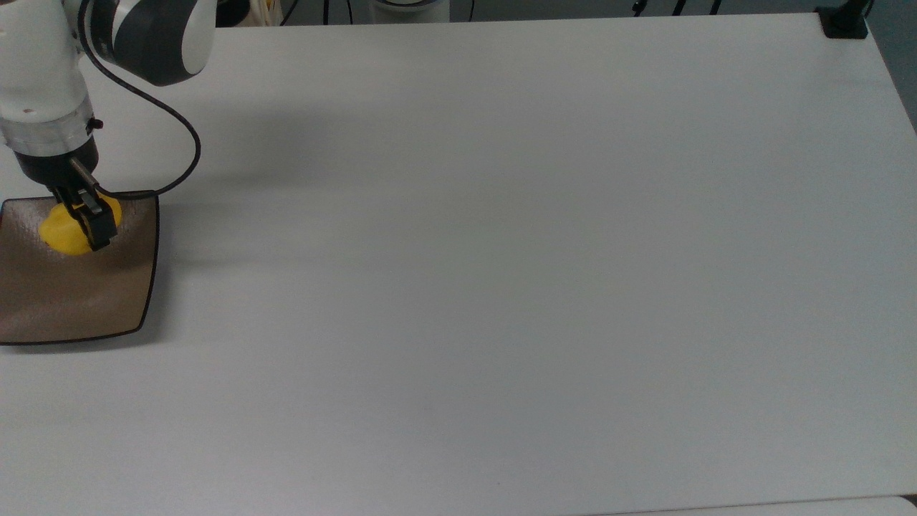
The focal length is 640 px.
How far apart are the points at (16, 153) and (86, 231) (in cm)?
11.9
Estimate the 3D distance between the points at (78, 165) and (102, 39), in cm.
14.7
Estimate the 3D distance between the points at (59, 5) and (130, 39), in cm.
5.7
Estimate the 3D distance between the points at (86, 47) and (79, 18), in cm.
3.4
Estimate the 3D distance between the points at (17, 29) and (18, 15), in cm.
1.1
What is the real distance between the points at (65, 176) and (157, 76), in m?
0.161
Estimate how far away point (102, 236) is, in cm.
72.8
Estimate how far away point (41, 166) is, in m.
0.644
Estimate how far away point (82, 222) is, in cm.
72.4
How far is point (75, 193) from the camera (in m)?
0.685
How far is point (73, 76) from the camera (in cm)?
59.3
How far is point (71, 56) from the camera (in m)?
0.573
